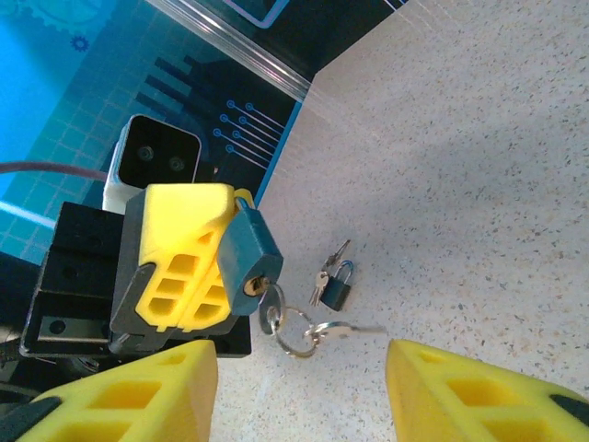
Prompt: Do you think point (187,65) or the key at (271,308) is closer to the camera?
Response: The key at (271,308).

Prompt: Do you think the teal padlock at (247,247) or point (454,295) is closer to the camera?
Response: The teal padlock at (247,247).

Prompt: Do you think point (218,416) or point (569,139) is closer to the camera?
Response: Point (569,139).

Prompt: Do you think point (443,36) or point (69,343) is closer to the camera?
Response: Point (69,343).

Prompt: Estimate how far from the lens point (498,112) is. (in inches)
Response: 11.6 inches.

Prompt: How far does point (187,65) sit from the teal padlock at (247,247) (inches)?
Response: 30.1 inches.

Prompt: Estimate, in the real 3D scene, the distance from point (218,416) to the key at (271,308). (in inches)
Response: 18.4 inches.

